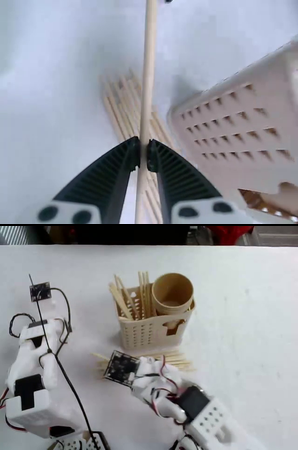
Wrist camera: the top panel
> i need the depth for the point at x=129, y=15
Somewhere near 25.0 cm.
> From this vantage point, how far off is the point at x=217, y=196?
8.5 cm or so.
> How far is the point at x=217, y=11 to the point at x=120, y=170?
Estimated: 27.6 cm.
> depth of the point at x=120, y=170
Depth: 10.4 cm.
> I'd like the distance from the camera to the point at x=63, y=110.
21.2 cm, roughly.
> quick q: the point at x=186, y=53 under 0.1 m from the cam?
no
